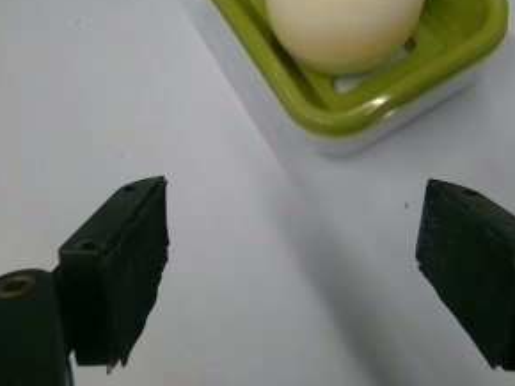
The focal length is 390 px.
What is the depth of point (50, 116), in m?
0.217
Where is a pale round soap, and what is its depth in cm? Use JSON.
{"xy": [343, 2], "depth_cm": 14.4}
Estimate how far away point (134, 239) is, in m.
0.072
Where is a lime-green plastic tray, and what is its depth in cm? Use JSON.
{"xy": [460, 29], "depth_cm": 16.1}
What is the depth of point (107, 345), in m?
0.065
